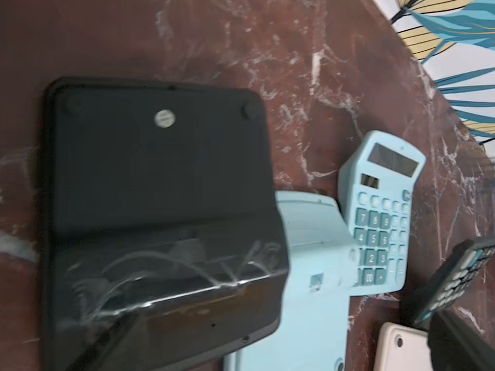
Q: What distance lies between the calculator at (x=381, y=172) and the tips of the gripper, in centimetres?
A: ~26.2 centimetres
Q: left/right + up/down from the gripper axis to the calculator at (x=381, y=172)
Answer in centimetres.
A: right: 9.7 centimetres, down: 9.2 centimetres
